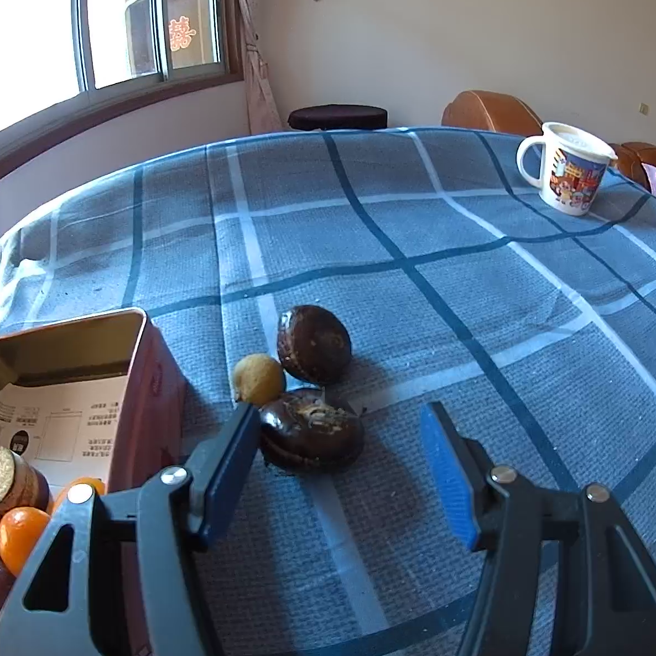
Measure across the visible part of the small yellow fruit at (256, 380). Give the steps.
Real size: about 2.5 cm
Opposite edges: (231, 386), (284, 374)
Size in pixels = sqrt((284 - 231)^2 + (386 - 374)^2) = 54 px
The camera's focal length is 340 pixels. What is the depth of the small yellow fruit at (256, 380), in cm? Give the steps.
Distance from the camera = focal length * real size / size in pixels = 340 * 2.5 / 54 = 15.7 cm
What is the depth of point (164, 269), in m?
0.25
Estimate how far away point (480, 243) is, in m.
0.27
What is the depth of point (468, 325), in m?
0.20
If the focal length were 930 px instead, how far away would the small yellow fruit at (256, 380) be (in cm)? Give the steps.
Distance from the camera = focal length * real size / size in pixels = 930 * 2.5 / 54 = 43.1 cm
